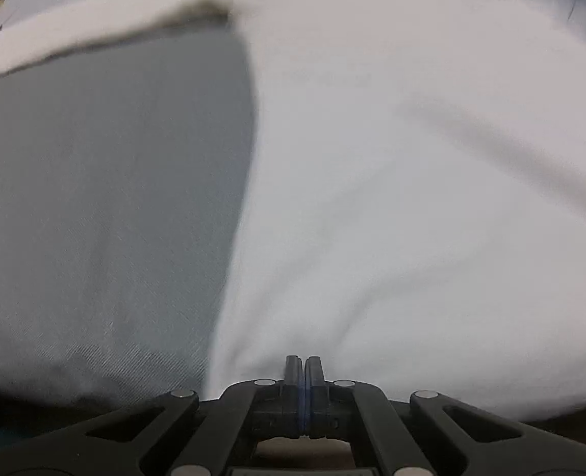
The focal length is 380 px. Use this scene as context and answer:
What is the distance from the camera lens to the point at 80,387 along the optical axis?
6.82 inches

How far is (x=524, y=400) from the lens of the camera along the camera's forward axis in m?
0.174

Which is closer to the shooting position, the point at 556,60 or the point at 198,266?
the point at 198,266

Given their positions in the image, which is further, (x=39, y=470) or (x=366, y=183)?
(x=366, y=183)

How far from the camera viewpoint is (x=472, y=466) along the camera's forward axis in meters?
0.055

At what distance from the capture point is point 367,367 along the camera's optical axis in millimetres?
184

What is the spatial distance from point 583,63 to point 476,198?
372mm

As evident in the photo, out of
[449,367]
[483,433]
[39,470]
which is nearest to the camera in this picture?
[39,470]

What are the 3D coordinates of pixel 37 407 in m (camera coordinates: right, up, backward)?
(-0.151, -0.094, -0.169)

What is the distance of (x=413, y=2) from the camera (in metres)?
0.370

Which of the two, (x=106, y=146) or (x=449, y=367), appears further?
(x=106, y=146)

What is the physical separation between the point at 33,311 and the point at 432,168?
0.270 meters

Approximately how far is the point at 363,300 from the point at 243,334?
0.215ft

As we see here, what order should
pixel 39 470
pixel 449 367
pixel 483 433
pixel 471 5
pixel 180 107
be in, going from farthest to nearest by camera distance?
pixel 471 5
pixel 180 107
pixel 449 367
pixel 483 433
pixel 39 470

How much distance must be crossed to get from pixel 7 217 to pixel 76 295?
99mm

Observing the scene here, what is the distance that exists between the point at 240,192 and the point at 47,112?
0.668 ft

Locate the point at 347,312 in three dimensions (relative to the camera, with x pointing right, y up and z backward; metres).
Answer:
(0.028, -0.039, -0.195)

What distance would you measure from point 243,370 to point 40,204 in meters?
0.185

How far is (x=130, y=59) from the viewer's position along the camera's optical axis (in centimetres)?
29.6

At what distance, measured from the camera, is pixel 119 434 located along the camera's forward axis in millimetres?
74

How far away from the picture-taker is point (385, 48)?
0.309 m

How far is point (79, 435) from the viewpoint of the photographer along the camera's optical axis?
64 millimetres

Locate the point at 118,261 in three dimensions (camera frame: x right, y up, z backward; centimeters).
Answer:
(-10.2, -1.2, -20.5)
